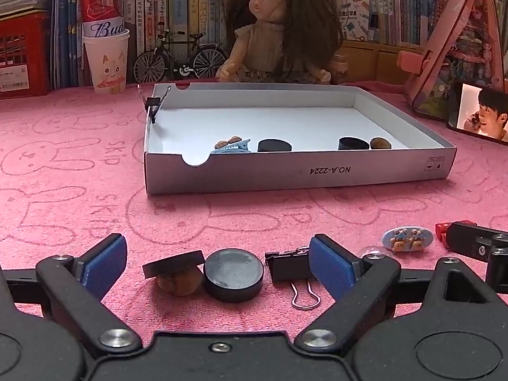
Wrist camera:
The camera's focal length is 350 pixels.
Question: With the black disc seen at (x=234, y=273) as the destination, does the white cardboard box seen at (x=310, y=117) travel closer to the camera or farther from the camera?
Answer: closer

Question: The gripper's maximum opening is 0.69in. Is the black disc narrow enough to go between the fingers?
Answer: no

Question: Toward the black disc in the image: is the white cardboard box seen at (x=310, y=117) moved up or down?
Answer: down

